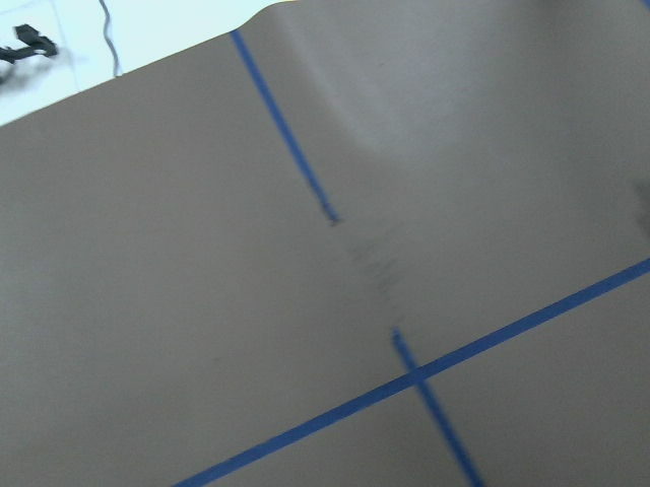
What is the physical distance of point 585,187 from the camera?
41.4 centimetres

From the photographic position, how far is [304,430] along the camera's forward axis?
37.2cm

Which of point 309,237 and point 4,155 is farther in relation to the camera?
point 4,155

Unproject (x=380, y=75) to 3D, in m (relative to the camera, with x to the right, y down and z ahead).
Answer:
(0.055, -0.171, 0.474)

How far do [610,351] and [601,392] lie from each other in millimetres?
33

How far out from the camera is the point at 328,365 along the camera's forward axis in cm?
38.5

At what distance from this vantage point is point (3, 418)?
395 mm

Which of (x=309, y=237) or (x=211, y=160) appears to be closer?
(x=309, y=237)

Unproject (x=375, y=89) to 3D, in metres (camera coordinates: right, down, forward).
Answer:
(0.049, -0.156, 0.469)

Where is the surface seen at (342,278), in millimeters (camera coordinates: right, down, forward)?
(15, 28, 408)

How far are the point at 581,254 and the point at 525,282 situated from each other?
0.177 feet

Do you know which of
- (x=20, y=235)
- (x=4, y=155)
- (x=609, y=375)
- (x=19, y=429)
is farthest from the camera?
(x=4, y=155)

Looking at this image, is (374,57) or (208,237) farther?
(374,57)

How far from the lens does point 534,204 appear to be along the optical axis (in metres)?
0.413

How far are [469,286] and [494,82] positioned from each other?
0.208m

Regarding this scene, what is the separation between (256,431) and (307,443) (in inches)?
1.64

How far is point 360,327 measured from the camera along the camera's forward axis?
39.3cm

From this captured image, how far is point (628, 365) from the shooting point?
363 mm

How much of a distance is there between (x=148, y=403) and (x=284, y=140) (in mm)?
265

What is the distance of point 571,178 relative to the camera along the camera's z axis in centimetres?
41.8

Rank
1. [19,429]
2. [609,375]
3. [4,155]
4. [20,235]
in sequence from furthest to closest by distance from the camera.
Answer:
[4,155] > [20,235] > [19,429] > [609,375]

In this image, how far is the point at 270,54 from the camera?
1.624 ft

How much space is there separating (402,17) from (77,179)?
37.0 centimetres
